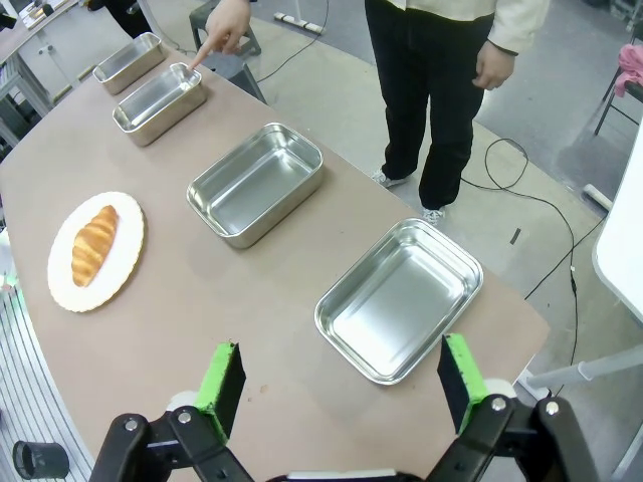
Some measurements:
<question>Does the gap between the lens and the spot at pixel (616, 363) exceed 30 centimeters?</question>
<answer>yep</answer>
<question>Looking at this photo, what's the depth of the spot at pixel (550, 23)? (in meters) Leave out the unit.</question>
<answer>2.110</answer>
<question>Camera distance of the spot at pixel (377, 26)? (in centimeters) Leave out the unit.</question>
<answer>78.9</answer>
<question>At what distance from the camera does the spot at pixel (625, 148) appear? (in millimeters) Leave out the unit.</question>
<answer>1538</answer>
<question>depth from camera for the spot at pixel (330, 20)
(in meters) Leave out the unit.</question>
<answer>2.267</answer>
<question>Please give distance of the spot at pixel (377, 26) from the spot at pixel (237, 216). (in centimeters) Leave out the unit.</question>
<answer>62.8</answer>
